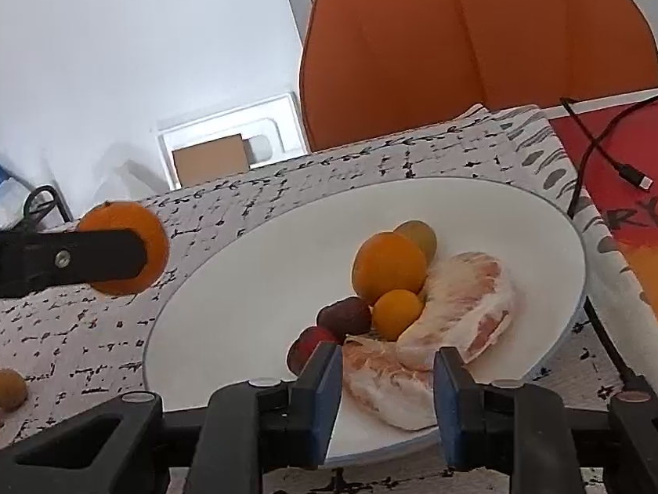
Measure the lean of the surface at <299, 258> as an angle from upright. about 53 degrees
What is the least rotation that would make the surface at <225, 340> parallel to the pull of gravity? about 52 degrees
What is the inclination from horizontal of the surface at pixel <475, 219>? about 36 degrees
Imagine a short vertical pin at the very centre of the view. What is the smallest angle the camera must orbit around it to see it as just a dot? about 62 degrees
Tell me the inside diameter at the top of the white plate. about 18.7 cm
